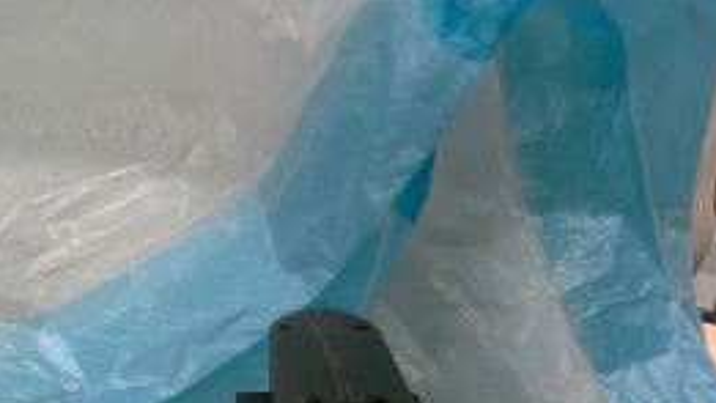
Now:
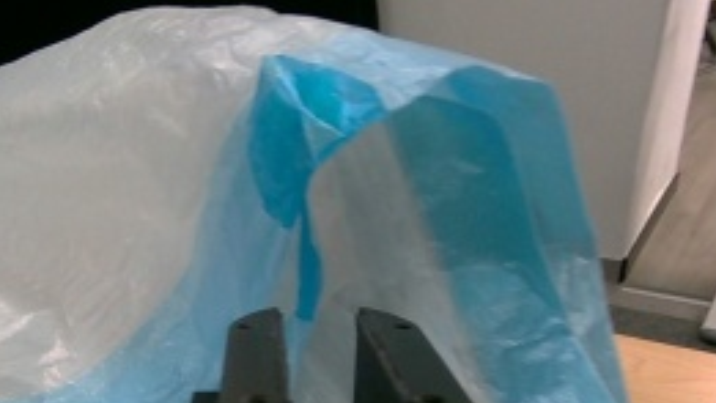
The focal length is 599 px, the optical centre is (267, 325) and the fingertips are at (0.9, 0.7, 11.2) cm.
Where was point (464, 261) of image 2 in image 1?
[558, 205]
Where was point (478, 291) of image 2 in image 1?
[572, 240]
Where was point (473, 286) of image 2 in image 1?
[566, 233]
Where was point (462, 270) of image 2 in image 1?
[554, 214]
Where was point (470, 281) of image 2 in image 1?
[563, 227]
